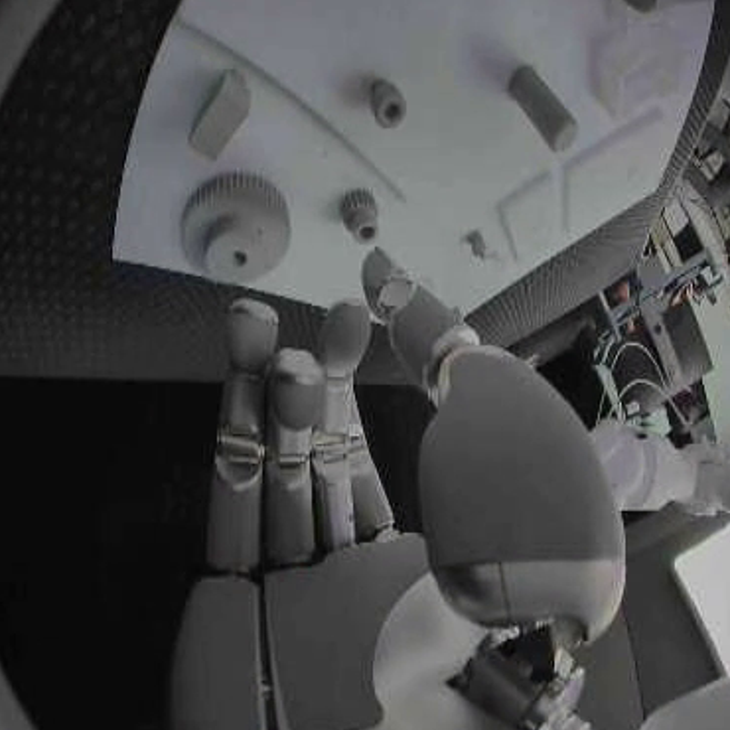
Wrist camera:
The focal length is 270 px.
Estimate depth: pixel [387, 182].
Answer:
About 14.7 cm from the camera.
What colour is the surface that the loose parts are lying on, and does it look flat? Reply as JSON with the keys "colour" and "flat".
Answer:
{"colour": "white", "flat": true}
The small gear seen at [358, 210] further away than pixel [348, 105]?
Answer:
yes
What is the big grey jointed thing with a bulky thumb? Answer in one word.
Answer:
Hand
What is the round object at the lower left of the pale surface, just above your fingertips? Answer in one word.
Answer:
Gear
Could you estimate how far the large gear seen at [235, 221] is from the camera?
Answer:
Roughly 11.8 cm.
